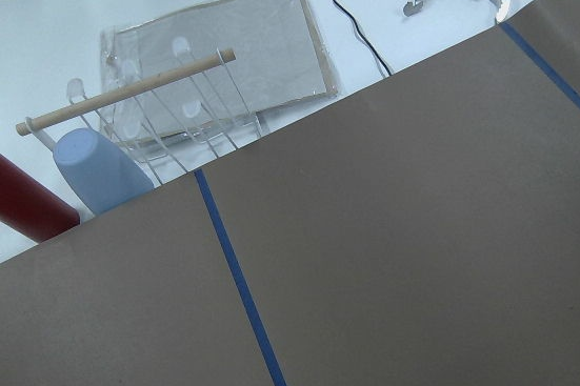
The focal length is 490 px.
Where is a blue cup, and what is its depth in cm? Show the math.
Location: (106, 179)
Endpoints: (75, 191), (121, 150)
Apparent size = sqrt((121 - 75)^2 + (191 - 150)^2) = 62 px
Physical size ≈ 6.8 cm
Distance from the camera = focal length * physical size / apparent size = 490 * 6.8 / 62 = 53.7 cm
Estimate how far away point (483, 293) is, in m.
0.447
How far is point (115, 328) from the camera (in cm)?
49.1
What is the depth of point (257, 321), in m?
0.470
